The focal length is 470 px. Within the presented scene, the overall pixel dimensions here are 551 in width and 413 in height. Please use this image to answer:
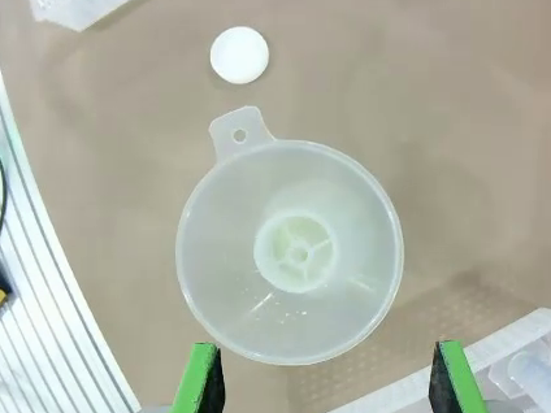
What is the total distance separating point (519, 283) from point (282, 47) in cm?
30.8

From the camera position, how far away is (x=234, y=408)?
0.426 meters

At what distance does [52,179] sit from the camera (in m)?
0.461

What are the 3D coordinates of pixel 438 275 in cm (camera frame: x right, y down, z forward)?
(14.5, 6.1, 39.8)

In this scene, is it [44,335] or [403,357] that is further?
[44,335]

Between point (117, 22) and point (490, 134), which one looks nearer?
point (490, 134)

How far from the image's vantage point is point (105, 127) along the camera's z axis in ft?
1.480

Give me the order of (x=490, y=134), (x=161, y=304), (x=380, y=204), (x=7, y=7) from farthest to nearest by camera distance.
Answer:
1. (x=7, y=7)
2. (x=161, y=304)
3. (x=490, y=134)
4. (x=380, y=204)

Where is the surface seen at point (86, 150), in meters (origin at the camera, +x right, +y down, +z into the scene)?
(-0.193, -0.060, 0.454)

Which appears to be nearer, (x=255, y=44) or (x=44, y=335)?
(x=255, y=44)

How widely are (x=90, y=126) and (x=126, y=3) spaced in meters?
0.136

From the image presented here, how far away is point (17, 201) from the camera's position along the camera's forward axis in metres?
0.626

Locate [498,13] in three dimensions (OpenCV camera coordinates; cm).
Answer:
(20.8, -18.9, 39.0)

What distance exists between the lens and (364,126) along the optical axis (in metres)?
0.410

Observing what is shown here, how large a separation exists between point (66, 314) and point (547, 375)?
0.591m

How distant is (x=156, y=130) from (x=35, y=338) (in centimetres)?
40.0

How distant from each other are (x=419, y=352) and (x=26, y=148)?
45.5cm

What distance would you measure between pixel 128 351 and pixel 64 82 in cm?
28.9

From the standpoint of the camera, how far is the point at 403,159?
40.4 centimetres

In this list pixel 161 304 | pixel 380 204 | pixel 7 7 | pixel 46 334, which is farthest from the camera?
pixel 46 334

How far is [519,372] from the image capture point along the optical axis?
34.8 cm

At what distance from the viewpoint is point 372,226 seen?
217 millimetres

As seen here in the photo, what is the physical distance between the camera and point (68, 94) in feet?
1.509
